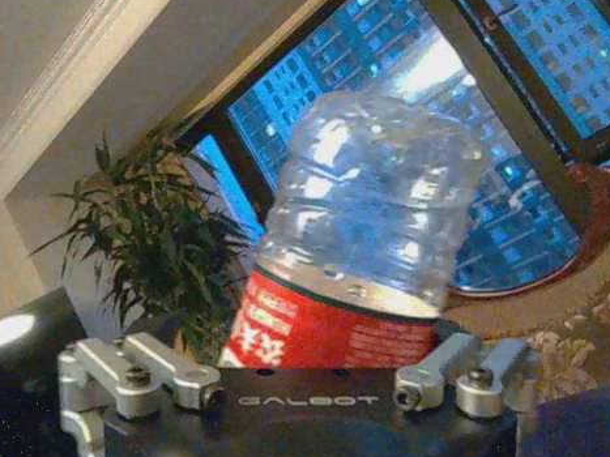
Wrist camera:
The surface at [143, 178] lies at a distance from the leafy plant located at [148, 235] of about 33 centimeters.
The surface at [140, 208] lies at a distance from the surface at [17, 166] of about 74 centimeters.
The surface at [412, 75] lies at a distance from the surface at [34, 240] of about 210 centimeters.
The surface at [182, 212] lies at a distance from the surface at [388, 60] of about 126 centimeters.
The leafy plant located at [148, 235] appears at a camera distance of 213 centimeters.
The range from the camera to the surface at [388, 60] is 253 centimeters.
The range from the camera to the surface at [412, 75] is 249 centimeters.
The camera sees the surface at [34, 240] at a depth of 258 centimeters.
